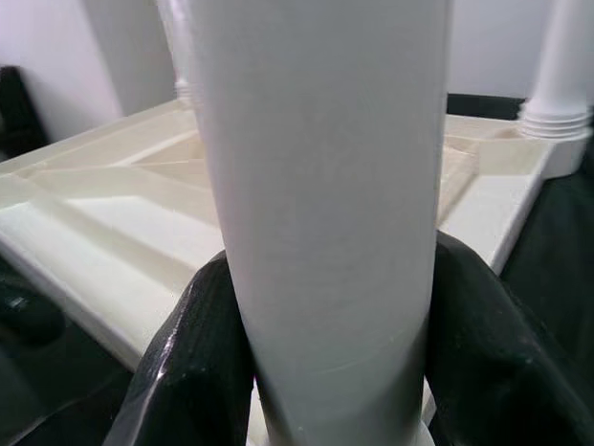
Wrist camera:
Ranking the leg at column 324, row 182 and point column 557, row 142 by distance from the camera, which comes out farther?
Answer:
point column 557, row 142
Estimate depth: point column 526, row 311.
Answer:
about 6 cm
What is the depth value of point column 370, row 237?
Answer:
about 5 cm
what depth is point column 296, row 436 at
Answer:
about 7 cm
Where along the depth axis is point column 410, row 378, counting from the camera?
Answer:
about 7 cm
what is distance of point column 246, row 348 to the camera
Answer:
about 7 cm
